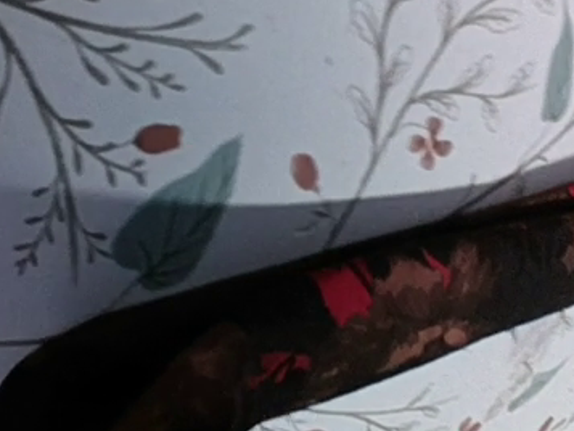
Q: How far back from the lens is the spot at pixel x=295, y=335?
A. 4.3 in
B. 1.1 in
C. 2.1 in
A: A
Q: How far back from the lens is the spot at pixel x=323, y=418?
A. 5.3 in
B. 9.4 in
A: A
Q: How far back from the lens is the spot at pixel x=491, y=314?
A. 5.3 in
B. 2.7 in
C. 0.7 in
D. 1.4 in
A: A
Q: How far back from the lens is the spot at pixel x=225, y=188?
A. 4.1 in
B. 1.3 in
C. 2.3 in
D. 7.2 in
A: A
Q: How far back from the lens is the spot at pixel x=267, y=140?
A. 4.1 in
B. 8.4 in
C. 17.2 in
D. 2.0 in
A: A
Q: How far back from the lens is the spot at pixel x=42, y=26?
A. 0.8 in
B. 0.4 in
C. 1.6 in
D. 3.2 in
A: D
